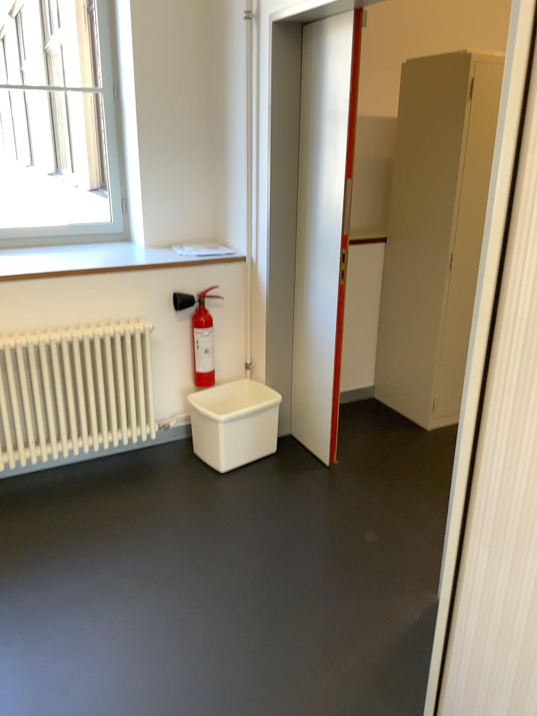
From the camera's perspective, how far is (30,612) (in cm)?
202

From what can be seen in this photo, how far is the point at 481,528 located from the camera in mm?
1241

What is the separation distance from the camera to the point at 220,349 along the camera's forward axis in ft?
10.5

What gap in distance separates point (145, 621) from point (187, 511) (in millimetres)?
626

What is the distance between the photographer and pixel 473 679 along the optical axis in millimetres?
1322

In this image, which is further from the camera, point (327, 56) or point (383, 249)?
point (383, 249)

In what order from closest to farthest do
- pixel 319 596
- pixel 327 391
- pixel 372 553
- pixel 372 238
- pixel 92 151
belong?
pixel 319 596 → pixel 372 553 → pixel 327 391 → pixel 92 151 → pixel 372 238

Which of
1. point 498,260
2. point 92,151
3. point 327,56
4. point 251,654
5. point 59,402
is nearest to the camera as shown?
point 498,260

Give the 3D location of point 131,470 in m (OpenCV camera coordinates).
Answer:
(-0.66, 0.58, 2.91)

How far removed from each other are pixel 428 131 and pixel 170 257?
1.44 m

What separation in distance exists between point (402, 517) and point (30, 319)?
1854 millimetres

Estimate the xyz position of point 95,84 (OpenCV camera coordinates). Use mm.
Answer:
(-926, -1430, 3205)

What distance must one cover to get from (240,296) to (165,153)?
865 mm

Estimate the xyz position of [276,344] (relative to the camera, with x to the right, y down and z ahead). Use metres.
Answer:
(0.05, -0.03, 3.02)

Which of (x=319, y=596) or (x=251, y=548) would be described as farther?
(x=251, y=548)

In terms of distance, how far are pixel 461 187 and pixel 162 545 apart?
2121 millimetres

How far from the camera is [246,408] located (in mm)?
2883

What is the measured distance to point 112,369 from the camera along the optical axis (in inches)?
110

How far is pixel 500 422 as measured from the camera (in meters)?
1.14

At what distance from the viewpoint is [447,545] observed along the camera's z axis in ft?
4.46

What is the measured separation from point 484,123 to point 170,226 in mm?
1673

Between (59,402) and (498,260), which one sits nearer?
(498,260)

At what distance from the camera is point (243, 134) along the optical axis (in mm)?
2938
